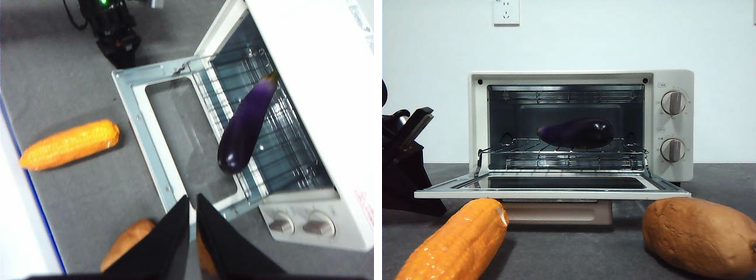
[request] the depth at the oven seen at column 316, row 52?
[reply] It's 0.341 meters away.
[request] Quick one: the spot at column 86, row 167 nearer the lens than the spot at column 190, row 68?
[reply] Yes.
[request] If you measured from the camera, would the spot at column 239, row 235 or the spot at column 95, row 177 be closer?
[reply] The spot at column 239, row 235, by the look of it.
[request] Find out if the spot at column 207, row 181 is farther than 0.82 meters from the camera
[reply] No.
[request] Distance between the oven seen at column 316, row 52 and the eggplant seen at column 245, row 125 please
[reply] I'd say 0.129 meters.
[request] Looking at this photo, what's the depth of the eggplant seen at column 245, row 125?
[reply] The camera is 0.381 meters from the eggplant seen at column 245, row 125.
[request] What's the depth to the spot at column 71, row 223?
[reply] Close to 0.380 meters.
